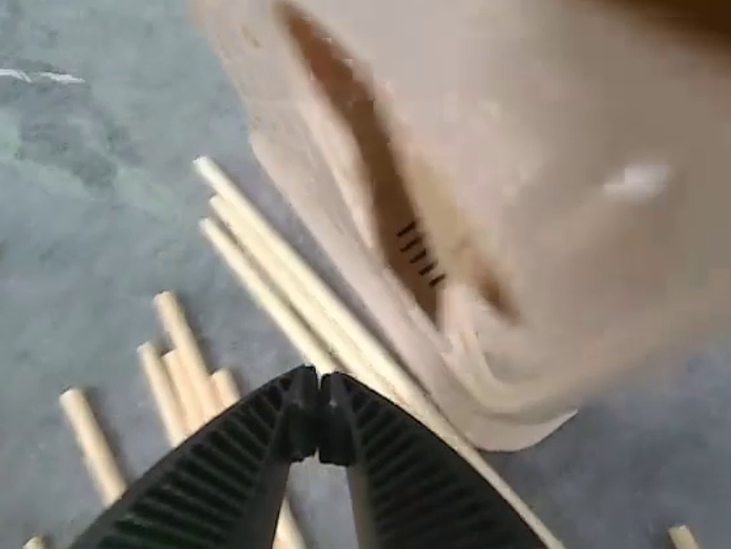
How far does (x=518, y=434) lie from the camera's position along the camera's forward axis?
16.9 centimetres

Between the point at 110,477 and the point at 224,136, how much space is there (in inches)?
4.78

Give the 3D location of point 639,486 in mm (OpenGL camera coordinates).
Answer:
(75, -58, -162)

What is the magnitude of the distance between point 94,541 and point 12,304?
0.152m

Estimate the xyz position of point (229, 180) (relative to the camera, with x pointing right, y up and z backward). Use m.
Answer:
(-0.048, 0.034, -0.211)

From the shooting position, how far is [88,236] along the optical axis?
0.210 m

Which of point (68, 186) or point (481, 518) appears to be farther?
point (68, 186)

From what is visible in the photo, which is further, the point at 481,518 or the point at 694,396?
the point at 694,396

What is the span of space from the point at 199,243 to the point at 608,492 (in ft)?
0.488

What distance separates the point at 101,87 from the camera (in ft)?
0.762

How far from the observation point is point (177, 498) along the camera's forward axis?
0.090m

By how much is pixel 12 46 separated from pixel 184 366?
16.1cm

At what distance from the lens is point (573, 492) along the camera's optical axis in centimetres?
16.3

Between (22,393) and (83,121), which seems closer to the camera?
(22,393)

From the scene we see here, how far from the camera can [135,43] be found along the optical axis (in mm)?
238

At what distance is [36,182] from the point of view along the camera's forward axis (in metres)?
0.220

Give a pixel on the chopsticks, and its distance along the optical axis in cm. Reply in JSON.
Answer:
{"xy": [274, 253], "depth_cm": 19.8}

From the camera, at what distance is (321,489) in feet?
0.560
